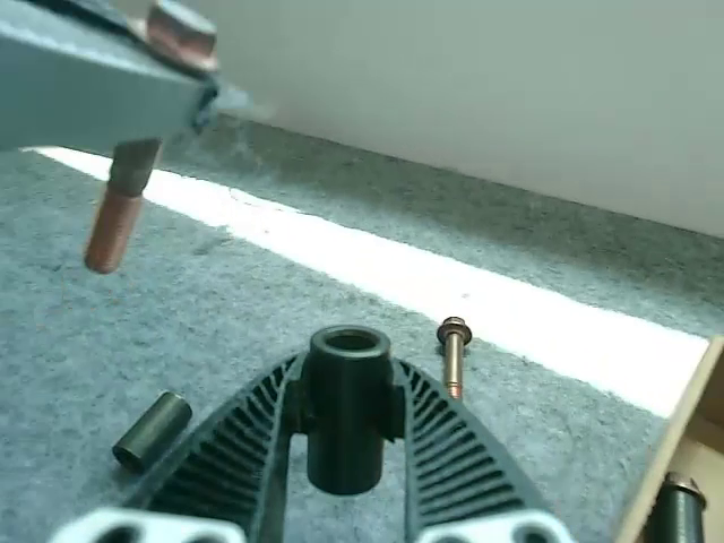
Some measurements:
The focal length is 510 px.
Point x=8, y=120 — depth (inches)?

2.8 in

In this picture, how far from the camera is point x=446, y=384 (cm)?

26.5 cm

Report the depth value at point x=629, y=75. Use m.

0.381 m

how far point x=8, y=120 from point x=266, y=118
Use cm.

52.1 cm

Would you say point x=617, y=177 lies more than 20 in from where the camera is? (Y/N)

N

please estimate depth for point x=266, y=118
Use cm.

56.6 cm

